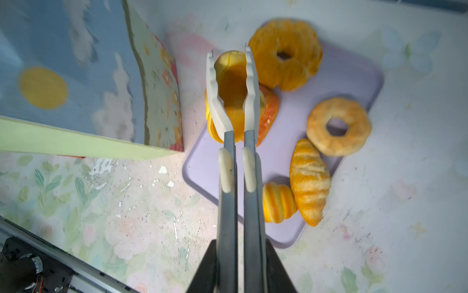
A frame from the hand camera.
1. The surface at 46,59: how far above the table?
Approx. 9.5 inches
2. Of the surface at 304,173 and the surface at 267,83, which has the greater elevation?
The surface at 304,173
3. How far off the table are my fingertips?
Approx. 9.9 inches
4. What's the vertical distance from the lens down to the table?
Approx. 13.7 inches
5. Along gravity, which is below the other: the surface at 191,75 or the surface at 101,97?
The surface at 191,75
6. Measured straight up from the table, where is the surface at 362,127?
Approx. 1.6 inches
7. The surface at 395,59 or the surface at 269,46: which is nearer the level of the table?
The surface at 395,59
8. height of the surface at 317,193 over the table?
Approx. 2.2 inches
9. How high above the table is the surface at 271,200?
Approx. 2.0 inches
